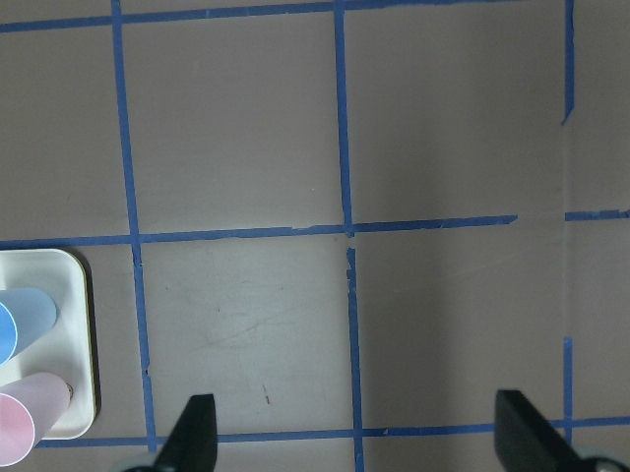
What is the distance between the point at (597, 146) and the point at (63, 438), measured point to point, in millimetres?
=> Measured in 3D, the distance from the point at (597, 146) to the point at (63, 438) is 681 mm.
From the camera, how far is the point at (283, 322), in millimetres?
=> The point at (283, 322) is at a depth of 517 mm.
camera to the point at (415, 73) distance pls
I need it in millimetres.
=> The camera is separated from the point at (415, 73) by 490 mm.
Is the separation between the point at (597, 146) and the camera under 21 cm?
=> no
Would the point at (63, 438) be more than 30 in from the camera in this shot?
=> no
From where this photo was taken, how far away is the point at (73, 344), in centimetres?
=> Looking through the camera, the point at (73, 344) is about 51.9 cm away.
